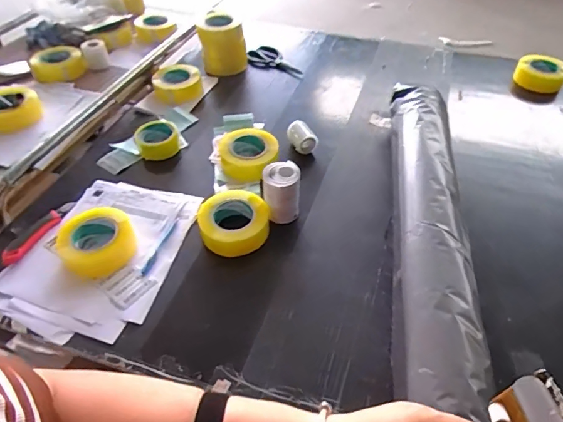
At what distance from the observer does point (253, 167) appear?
93.1 cm

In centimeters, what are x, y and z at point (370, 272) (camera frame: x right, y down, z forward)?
(15.9, 11.0, 75.5)

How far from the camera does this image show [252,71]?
1310 mm

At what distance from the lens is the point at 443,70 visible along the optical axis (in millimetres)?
1271

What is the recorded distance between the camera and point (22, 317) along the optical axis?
2.357ft

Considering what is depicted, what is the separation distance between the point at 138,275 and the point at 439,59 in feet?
3.58

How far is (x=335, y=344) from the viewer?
26.00 inches

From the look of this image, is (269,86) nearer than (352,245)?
No

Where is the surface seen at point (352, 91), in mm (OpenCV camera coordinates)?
(193, -327, 1162)

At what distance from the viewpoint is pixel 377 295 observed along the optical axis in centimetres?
72.2

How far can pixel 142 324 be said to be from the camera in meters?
0.70

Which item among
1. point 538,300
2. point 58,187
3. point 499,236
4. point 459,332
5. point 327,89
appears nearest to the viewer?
point 459,332

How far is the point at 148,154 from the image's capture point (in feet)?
3.26

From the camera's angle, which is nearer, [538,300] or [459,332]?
[459,332]

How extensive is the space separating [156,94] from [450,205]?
32.49 inches

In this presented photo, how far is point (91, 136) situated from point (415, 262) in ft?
2.92

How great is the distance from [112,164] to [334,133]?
549 mm

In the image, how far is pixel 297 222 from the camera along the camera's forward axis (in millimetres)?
845

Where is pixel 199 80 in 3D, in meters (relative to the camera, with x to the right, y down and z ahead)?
(-0.229, -0.366, 1.189)

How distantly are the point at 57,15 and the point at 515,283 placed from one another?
5.141ft

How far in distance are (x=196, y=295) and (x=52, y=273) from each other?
27.9 centimetres

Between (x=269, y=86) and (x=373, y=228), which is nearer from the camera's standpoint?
(x=373, y=228)

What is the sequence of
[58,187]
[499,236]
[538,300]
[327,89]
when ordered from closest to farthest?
[538,300] < [499,236] < [58,187] < [327,89]
